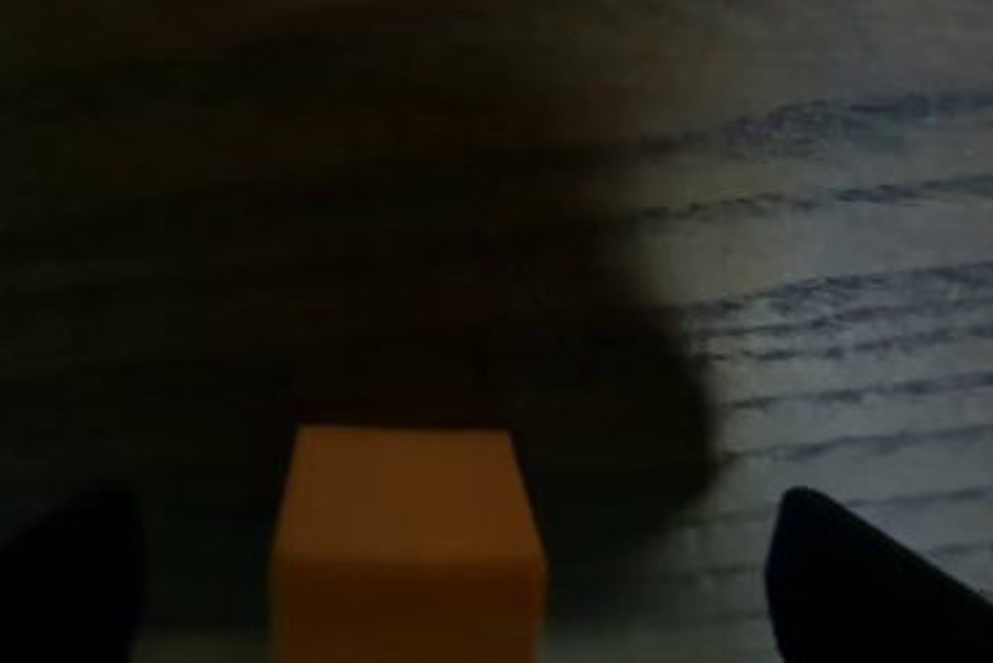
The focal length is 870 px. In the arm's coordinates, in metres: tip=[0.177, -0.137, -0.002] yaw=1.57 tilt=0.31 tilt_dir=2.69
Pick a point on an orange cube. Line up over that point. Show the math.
Orange cube: at (406, 556)
Going straight down, the gripper lands at: (447, 541)
Offset right in the image ≈ -0.005 m
Offset up in the image ≈ 0.008 m
Image right, in the arm's axes = (cos(yaw), sin(yaw)) = (cos(1.57), sin(1.57)) = (0.001, 1.000)
Image up, in the arm's axes = (-sin(yaw), cos(yaw)) = (-1.000, 0.001)
Move = offset right × image right + offset up × image up = -0.005 × (0.001, 1.000) + 0.008 × (-1.000, 0.001) = (-0.008, -0.005) m
New position = tip + move = (0.177, -0.137) + (-0.008, -0.005) = (0.169, -0.142) m
Distance to move = √((-0.008)² + (-0.005)²) = 0.009 m
Lined up before moving (within 0.02 m)? 0.009 < 0.02, so yes
